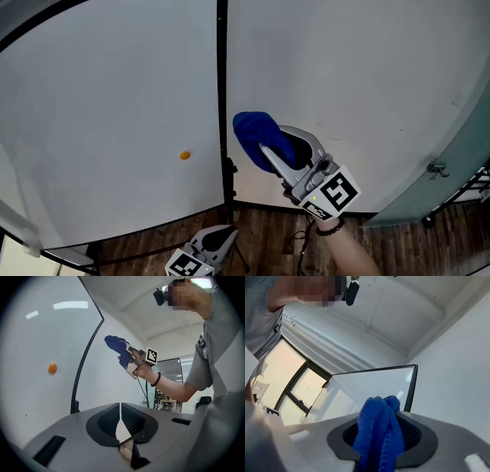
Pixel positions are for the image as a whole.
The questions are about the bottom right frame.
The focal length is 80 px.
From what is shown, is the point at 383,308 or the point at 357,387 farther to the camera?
the point at 383,308

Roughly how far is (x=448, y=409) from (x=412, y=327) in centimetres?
184.5

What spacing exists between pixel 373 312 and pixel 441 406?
2.25 metres

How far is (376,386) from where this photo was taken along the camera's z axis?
0.41m

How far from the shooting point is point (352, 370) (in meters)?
1.52

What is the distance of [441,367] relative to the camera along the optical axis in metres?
0.48

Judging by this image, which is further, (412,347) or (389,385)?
(412,347)

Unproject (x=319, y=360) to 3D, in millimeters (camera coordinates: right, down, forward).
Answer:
(-1022, -264, 1537)

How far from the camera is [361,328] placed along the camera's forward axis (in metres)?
1.99

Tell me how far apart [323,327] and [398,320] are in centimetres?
199.2

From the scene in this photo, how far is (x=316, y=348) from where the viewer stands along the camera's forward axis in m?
1.52

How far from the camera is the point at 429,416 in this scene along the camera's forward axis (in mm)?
394

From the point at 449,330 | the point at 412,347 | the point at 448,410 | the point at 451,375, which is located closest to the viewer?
the point at 448,410

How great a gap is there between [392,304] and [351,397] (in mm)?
1972

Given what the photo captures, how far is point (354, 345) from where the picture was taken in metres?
1.84

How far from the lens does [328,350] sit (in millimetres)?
1367

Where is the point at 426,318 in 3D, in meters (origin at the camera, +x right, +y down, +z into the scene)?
(1.203, -1.219, 1.097)

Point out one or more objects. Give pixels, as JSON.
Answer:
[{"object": "cloth", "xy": [380, 441]}]
